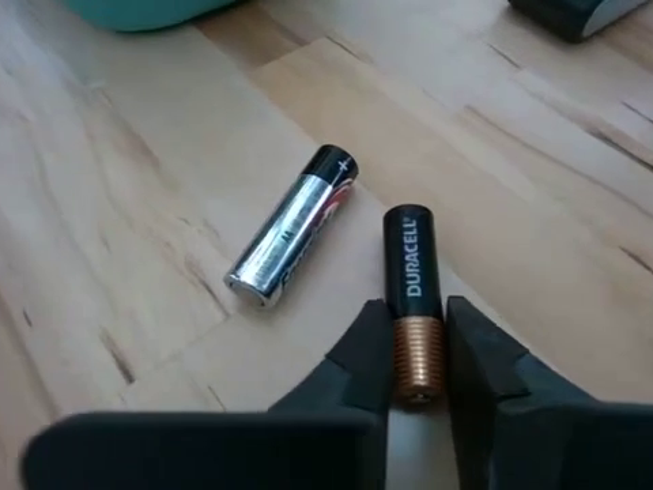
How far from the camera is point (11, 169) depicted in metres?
0.144

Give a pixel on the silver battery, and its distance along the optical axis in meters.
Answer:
(290,223), 0.115 meters

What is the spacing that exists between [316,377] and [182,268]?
2.74 inches

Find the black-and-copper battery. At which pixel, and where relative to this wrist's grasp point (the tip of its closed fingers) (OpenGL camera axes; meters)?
(411, 294), offset (0.000, 0.008, 0.009)

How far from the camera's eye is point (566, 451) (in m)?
0.044

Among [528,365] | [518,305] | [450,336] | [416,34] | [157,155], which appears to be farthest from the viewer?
[416,34]

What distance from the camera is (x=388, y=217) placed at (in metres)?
0.114

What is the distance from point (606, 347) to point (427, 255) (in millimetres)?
57

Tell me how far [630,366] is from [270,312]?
0.097m

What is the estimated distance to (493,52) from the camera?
0.171m

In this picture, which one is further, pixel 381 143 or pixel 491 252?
pixel 381 143

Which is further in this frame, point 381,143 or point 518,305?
point 381,143

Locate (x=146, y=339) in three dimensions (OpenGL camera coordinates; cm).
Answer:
(-4.6, -2.4, -11.6)

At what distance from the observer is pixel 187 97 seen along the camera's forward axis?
0.521 feet

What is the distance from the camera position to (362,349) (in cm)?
7.9

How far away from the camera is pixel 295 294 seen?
12.1cm

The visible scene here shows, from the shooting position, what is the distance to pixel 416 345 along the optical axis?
3.66 inches

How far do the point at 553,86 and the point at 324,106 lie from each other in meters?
0.088

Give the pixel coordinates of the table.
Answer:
(627, 177)

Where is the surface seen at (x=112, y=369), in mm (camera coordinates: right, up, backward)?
(-52, -31, -112)
